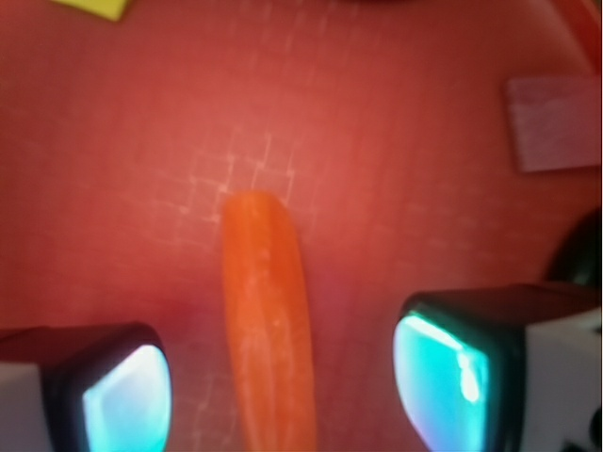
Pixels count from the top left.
From the camera, how far is pixel (473, 154)? 88 millimeters
Quick one: depth of pixel (72, 278)? 79 millimeters
How much distance separates the camera from pixel (126, 176)? 79 millimeters
